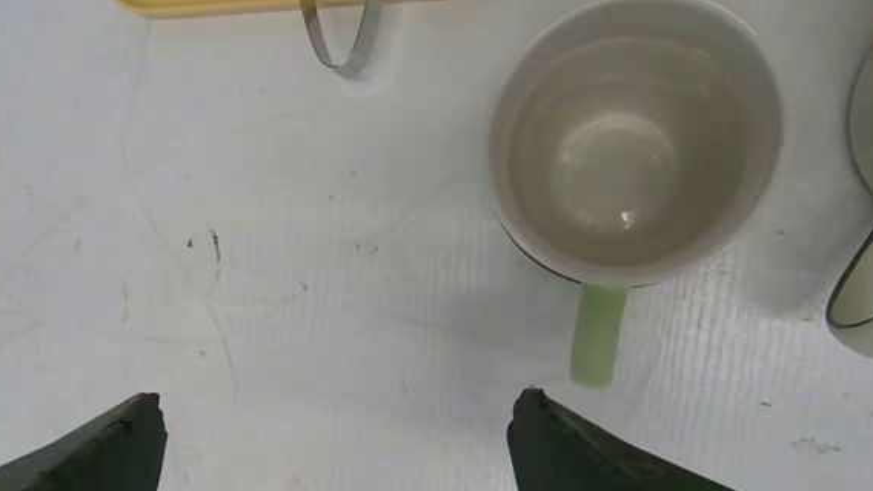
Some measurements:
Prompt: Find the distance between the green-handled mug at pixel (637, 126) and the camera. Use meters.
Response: Around 0.281 m

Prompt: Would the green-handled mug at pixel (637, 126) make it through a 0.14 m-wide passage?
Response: Yes

